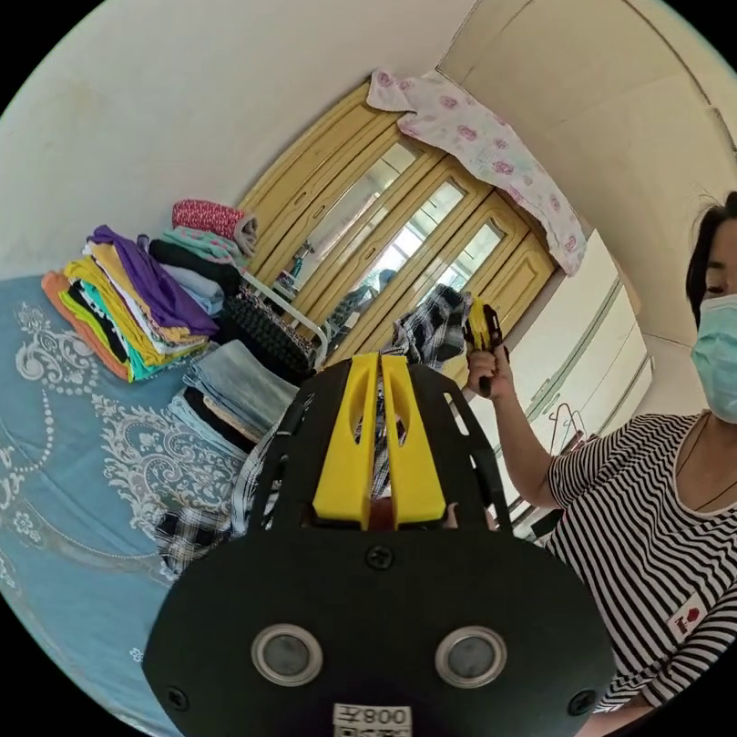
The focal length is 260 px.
camera-to-spot at pixel (227,194) distance = 4 ft
the spot at pixel (537,192) distance from lens = 4 ft
viewer distance to the spot at pixel (576,291) = 5 ft
